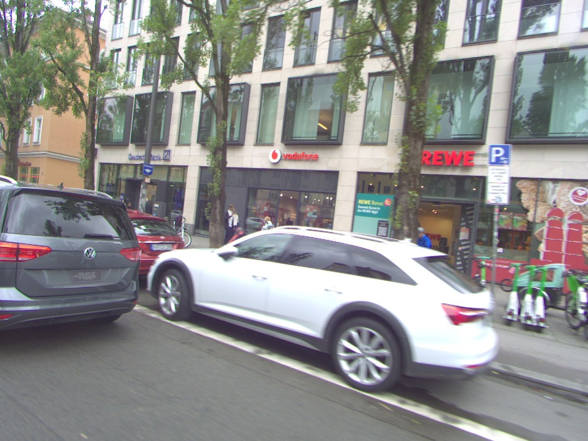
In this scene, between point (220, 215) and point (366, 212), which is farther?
point (366, 212)

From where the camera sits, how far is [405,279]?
365 centimetres

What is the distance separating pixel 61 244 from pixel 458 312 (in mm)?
3697

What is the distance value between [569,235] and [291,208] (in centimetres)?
1470

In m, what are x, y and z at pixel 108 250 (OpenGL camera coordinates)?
(-1.86, -0.29, -3.63)

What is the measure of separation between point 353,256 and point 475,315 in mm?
1333

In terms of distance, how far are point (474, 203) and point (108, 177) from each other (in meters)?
24.0

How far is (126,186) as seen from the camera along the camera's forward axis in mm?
23566

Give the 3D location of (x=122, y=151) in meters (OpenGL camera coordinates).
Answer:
(-11.62, 4.47, -24.67)

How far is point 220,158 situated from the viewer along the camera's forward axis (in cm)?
1196

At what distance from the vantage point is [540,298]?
7.76 meters

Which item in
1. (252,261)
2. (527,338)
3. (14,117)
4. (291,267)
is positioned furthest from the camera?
(14,117)

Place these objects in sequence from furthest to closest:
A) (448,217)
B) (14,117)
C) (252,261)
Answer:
(448,217), (14,117), (252,261)

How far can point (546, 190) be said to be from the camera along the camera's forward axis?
44.2 feet

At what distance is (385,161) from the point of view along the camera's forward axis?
635 inches

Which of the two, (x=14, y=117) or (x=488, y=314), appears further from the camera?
(x=14, y=117)

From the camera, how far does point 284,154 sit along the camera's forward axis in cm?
1848

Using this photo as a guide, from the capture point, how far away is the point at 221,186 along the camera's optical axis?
12181mm

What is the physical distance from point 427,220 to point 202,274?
25285mm

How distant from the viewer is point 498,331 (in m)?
6.72

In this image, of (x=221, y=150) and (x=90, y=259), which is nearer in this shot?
(x=90, y=259)

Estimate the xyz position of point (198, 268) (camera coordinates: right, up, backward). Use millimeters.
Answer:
(-1304, -634, -4965)

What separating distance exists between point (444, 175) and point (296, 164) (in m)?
6.74
